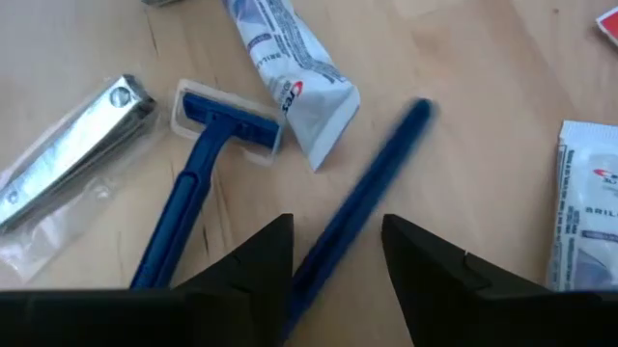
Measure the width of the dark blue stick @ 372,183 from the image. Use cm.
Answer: ~1.0 centimeters
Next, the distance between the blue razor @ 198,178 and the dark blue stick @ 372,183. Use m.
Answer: ~0.061 meters
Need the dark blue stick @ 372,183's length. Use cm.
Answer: ~9.4 centimeters
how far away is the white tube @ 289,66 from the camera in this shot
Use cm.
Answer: ~10.6 centimeters
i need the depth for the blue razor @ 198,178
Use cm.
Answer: ~10.5 centimeters
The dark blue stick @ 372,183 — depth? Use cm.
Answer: ~11.6 centimeters
